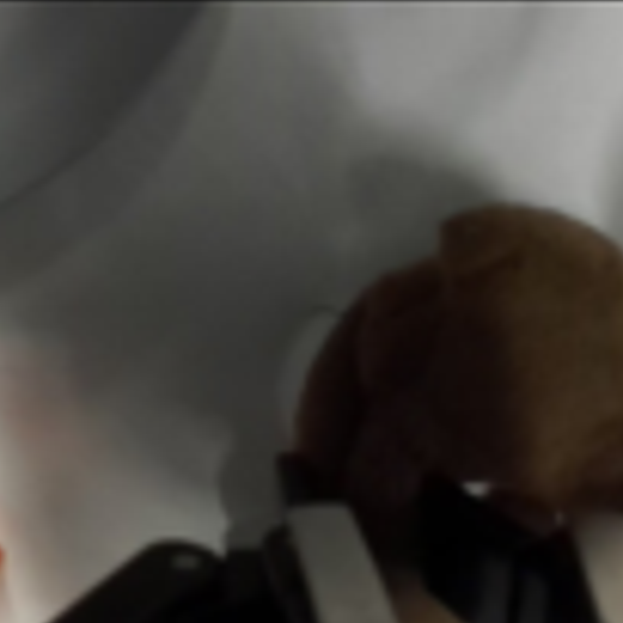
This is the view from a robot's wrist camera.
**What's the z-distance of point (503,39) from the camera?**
Approximately 7.8 inches.

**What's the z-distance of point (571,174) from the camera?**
Approximately 8.1 inches.

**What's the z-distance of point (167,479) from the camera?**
Approximately 7.5 inches.

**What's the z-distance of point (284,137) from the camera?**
Approximately 7.5 inches.

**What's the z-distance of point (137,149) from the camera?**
Approximately 7.2 inches.

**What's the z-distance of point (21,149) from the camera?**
Approximately 5.5 inches.

